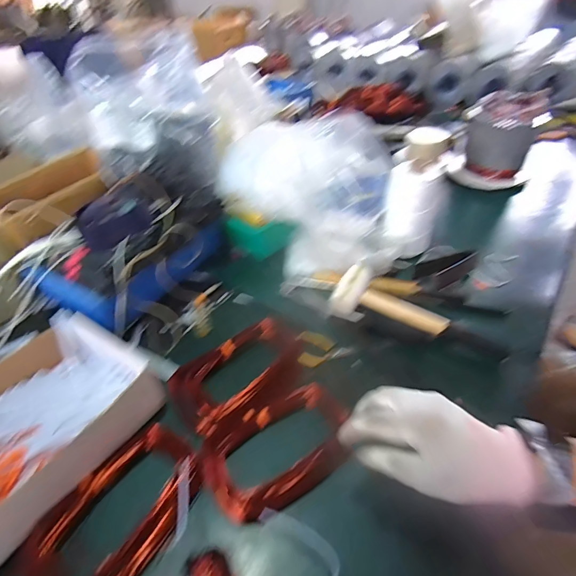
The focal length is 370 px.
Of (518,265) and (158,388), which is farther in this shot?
(518,265)

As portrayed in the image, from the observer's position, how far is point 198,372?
520 millimetres

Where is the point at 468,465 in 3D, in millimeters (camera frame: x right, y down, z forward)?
(147, 145, 305)

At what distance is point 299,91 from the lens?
146.4 cm

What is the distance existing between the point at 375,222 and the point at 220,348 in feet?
1.208

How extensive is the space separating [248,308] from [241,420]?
22.5 centimetres

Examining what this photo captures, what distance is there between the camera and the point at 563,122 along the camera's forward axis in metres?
1.177

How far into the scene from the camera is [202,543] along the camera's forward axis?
40.1cm

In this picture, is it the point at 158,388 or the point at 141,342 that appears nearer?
the point at 158,388

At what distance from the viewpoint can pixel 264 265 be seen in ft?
2.977

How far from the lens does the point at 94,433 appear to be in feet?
1.498

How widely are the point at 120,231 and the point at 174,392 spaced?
266mm

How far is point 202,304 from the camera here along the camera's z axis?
2.096 feet

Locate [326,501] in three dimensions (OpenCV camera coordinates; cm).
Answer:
(4.3, 24.0, 42.1)

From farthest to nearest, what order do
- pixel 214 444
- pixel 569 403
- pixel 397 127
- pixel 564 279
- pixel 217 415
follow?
pixel 397 127 → pixel 569 403 → pixel 564 279 → pixel 217 415 → pixel 214 444

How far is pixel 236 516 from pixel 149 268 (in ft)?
1.208

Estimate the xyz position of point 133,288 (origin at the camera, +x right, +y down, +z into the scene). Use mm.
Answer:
(-232, 0, 563)

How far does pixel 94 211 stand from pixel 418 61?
1.456 metres

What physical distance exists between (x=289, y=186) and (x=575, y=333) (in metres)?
0.860

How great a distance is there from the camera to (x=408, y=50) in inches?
67.24

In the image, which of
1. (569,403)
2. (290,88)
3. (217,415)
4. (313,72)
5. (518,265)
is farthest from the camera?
(313,72)

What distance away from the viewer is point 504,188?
0.956 m

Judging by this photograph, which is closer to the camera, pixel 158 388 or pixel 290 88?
pixel 158 388
